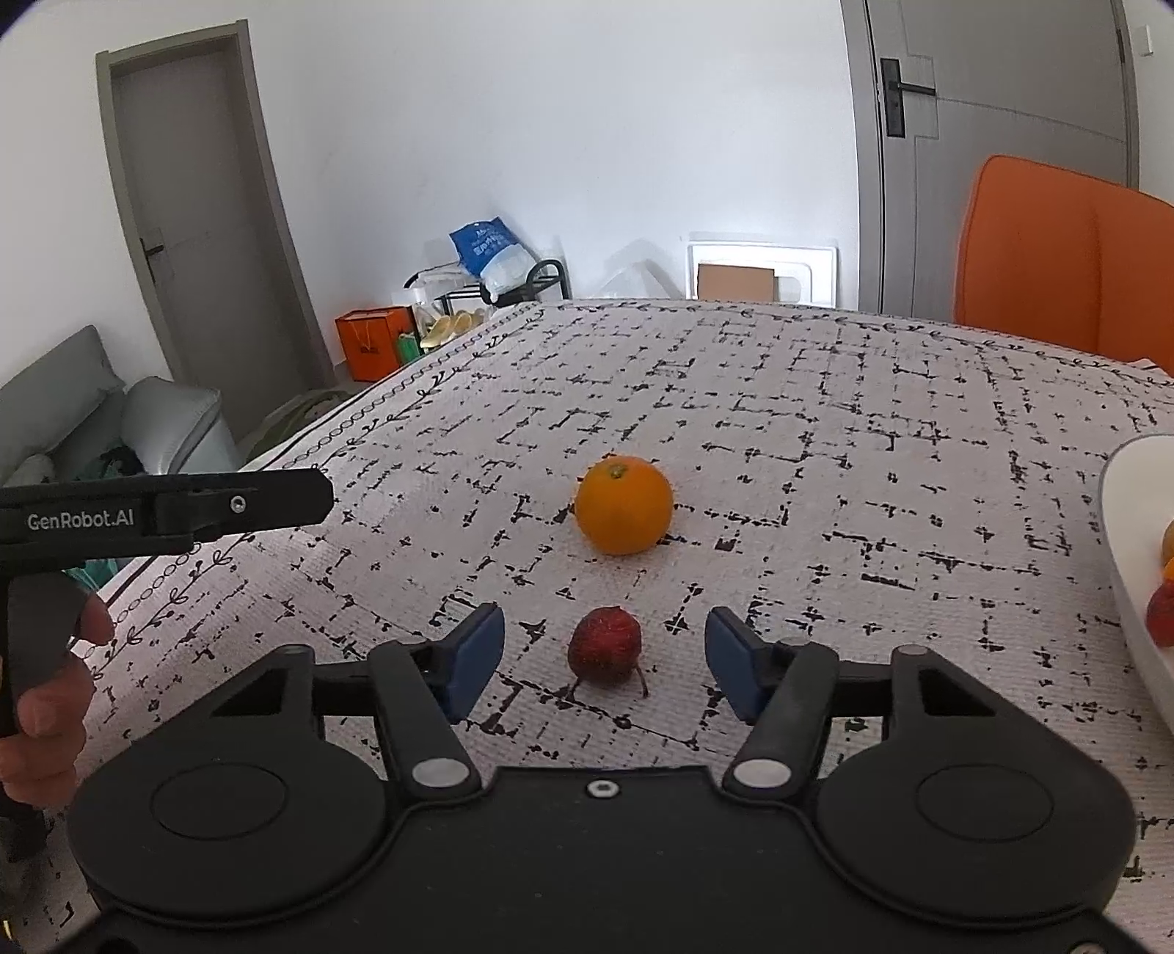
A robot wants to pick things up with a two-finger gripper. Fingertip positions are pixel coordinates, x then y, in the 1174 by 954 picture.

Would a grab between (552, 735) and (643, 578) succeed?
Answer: Yes

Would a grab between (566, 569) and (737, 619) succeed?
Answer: No

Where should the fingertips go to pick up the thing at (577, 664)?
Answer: [[536, 669], [676, 636]]

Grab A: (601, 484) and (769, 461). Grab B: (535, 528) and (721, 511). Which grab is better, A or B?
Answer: B

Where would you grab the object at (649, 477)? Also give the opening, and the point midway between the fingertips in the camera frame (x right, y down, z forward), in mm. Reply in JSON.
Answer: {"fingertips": [[528, 530], [729, 515]], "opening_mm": 79, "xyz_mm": [9, 15, 213]}

